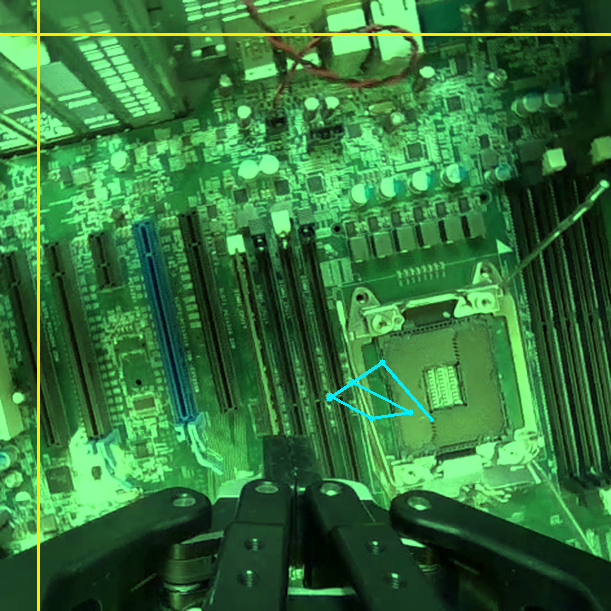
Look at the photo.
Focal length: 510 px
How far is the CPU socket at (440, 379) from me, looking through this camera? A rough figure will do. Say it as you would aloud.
two hundred twenty-eight millimetres

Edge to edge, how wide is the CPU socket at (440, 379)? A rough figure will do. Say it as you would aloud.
seventy-six millimetres

